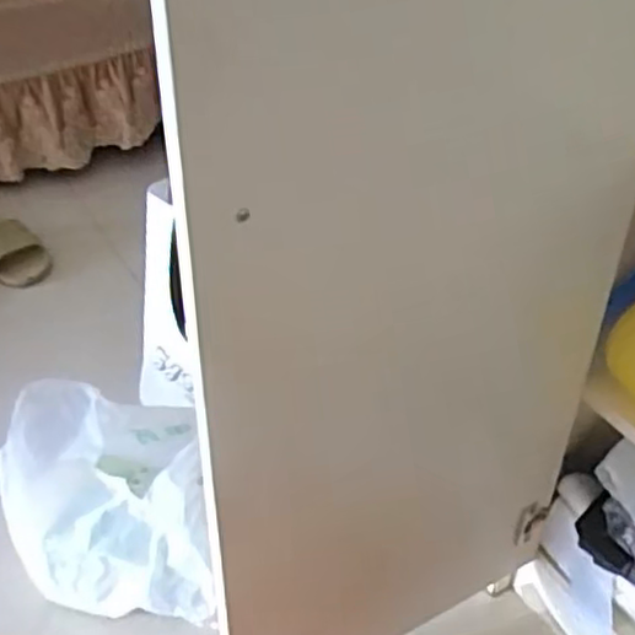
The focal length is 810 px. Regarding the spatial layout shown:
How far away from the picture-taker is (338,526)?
2.237ft

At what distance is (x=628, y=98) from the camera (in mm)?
512

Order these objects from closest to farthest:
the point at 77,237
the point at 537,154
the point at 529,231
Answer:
1. the point at 537,154
2. the point at 529,231
3. the point at 77,237

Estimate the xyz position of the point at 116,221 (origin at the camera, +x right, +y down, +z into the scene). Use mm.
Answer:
(-391, -194, 1664)

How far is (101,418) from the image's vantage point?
37.82 inches

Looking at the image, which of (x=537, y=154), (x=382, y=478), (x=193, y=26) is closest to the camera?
(x=193, y=26)

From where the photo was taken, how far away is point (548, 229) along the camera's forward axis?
53.1cm

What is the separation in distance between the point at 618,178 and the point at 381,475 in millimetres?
303

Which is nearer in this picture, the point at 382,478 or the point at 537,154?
the point at 537,154

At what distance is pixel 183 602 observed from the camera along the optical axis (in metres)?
0.91

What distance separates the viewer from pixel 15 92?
70.35 inches

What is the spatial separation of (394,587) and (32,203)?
1330 mm

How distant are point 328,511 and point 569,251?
0.29 metres

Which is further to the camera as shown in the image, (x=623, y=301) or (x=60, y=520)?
(x=60, y=520)

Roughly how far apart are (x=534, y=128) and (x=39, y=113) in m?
1.57

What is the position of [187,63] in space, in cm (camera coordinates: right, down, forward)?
(-6.9, -13.9, 44.5)

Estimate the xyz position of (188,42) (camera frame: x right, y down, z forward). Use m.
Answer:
(-0.066, -0.145, 0.430)

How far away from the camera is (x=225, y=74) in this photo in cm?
43.9

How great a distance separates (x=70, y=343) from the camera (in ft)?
4.82

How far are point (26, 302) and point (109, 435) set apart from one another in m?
0.61

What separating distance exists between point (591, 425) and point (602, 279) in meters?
0.25

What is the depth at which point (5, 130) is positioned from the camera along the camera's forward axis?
5.915 ft

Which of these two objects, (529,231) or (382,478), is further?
(382,478)
